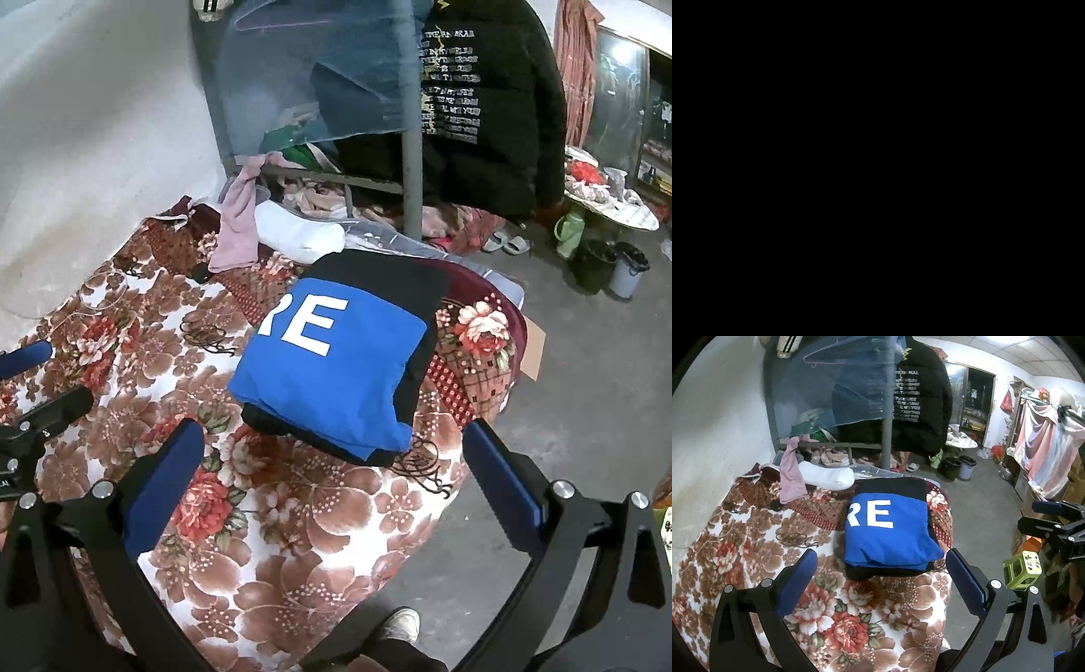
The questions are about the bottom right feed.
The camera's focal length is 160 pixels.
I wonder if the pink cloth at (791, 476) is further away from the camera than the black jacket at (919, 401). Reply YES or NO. YES
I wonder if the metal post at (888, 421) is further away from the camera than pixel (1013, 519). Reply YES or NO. NO
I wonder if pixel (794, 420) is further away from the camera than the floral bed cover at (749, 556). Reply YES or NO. YES
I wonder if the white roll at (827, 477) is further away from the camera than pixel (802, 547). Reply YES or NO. YES
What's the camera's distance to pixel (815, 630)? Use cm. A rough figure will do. About 33 centimetres
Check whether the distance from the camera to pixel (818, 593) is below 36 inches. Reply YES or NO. YES
